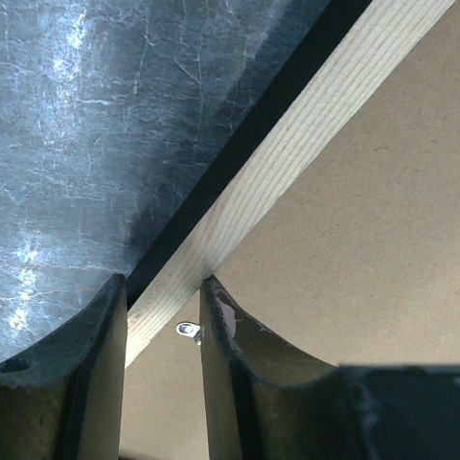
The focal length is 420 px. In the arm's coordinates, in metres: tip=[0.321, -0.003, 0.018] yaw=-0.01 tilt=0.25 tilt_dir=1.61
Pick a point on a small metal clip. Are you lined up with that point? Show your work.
Small metal clip: pixel (189, 329)
Where the gripper would land: (164, 282)
Gap right in the image ≈ 0.010 m
Gap up in the image ≈ -0.035 m
Image right, in the arm's axes = (cos(yaw), sin(yaw)) = (cos(-0.01), sin(-0.01)) = (1.000, -0.010)
Image up, in the arm's axes = (-sin(yaw), cos(yaw)) = (0.010, 1.000)
Move = gap right × image right + gap up × image up = 0.010 × (1.000, -0.010) + (-0.035) × (0.010, 1.000) = (0.010, -0.035) m
Target = tip + move = (0.321, -0.003) + (0.010, -0.035) = (0.331, -0.038) m
Distance to move = √(0.010² + (-0.035)²) = 0.036 m
Lined up (within 0.02 m)? 0.036 ≥ 0.02, so no
